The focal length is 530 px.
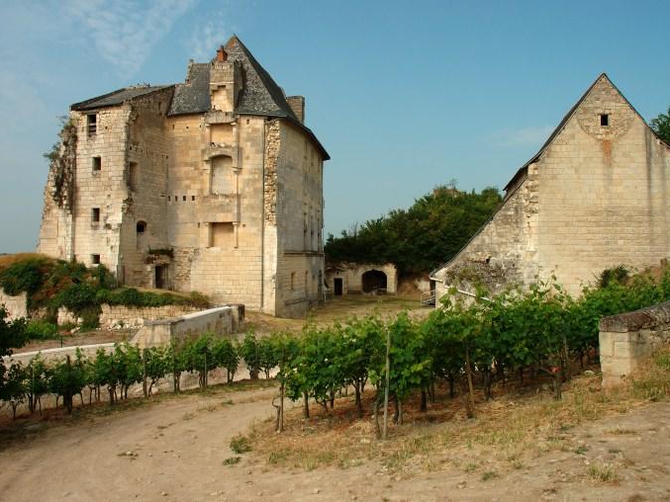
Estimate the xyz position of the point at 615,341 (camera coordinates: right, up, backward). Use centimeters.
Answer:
(401, -130, -749)

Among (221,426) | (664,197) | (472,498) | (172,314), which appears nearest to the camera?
(472,498)

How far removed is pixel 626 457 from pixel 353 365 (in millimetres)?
4179

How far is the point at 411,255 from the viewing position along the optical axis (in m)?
40.0

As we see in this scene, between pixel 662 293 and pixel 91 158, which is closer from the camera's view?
pixel 662 293

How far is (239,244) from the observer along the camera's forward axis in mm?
25163

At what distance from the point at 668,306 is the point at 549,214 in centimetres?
765

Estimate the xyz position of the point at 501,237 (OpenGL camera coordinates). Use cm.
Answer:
(495, 40, -1564)

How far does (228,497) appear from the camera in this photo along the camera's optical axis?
605 centimetres

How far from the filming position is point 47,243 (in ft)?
85.0

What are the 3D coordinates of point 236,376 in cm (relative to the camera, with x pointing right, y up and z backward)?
(-289, -369, -1557)

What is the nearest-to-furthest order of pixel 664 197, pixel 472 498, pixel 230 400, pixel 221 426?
pixel 472 498, pixel 221 426, pixel 230 400, pixel 664 197

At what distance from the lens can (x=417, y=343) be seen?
7.84 metres

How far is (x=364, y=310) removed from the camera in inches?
1180

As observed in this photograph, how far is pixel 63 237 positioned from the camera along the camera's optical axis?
25.0 meters

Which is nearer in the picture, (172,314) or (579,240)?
(579,240)

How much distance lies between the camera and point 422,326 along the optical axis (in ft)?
26.6

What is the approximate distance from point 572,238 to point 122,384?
42.0 feet

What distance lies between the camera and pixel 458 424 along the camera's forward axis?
7.64m

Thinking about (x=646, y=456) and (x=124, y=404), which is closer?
(x=646, y=456)

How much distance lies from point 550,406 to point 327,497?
12.0 ft

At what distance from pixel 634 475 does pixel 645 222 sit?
1262 cm

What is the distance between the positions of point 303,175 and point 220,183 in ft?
15.8
